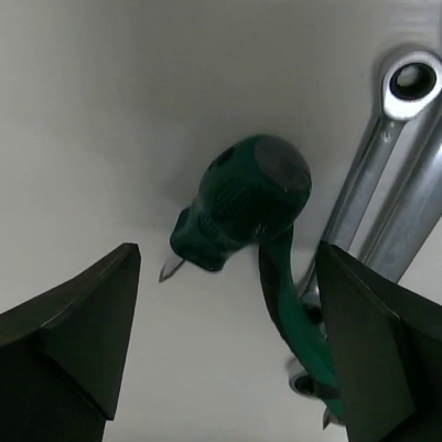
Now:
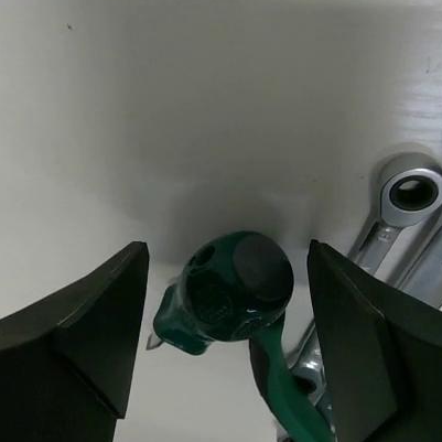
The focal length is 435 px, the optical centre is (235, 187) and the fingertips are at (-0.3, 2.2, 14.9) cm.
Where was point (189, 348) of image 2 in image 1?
[206, 264]
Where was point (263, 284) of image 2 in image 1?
[282, 180]
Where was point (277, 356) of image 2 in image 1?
[286, 272]
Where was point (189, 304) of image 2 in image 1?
[210, 207]
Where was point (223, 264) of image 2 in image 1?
[245, 162]
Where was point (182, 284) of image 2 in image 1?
[203, 189]
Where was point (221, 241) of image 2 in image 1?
[237, 144]
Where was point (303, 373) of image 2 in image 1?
[313, 299]
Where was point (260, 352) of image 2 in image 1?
[270, 267]
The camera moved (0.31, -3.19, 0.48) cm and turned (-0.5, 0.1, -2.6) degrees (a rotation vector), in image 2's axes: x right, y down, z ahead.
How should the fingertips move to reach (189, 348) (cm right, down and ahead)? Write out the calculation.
In image 1: (206, 264)
Lens distortion: small
With the camera's turn undone = (206, 264) rotated by (0.5, -0.1, 2.6) degrees = (202, 259)
Shift in y = 259 - 348 = -89 px
Pixels from centre = 259 - 187 = 72 px
Depth = (focal length · move down - pixels from centre · move ahead) / shift = (435 · (-3.19) - 72 · 0.48) / (-89) = (-1387.65 - 34.56) / (-89) = -1422.21 / (-89) = 16.0 cm
Right of the camera = (x - centre x) · depth / focal length = (189 - 235) · 16.0 / 435 = -1.7 cm
Down from the camera = (y - centre y) · depth / focal length = (348 - 187) · 16.0 / 435 = 5.9 cm
From the fingertips = (right, down, depth) - fingertips = (-1.7, 5.9, 16.0) - (-0.3, 2.2, 14.9) = (-1.4, 3.7, 1.1) cm
Between the fingers? no
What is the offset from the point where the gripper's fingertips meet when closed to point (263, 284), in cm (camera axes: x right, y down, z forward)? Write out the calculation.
In image 1: (282, 180)
Lens distortion: small
With the camera's turn undone = (282, 180) rotated by (0.5, -0.1, 2.6) degrees = (282, 178)
Shift in y = 178 - 284 = -106 px
Pixels from centre = 178 - 187 = -9 px
Depth = (focal length · move down - pixels from centre · move ahead) / shift = (435 · (-3.19) - (-9) · 0.48) / (-106) = (-1387.65 - (-4.32)) / (-106) = -1383.33 / (-106) = 13.1 cm
Right of the camera = (x - centre x) · depth / focal length = (263 - 235) · 13.1 / 435 = 0.8 cm
Down from the camera = (y - centre y) · depth / focal length = (284 - 187) · 13.1 / 435 = 2.9 cm
From the fingertips = (right, down, depth) - fingertips = (0.8, 2.9, 13.1) - (-0.3, 2.2, 14.9) = (1.1, 0.7, -1.8) cm
Between the fingers? yes
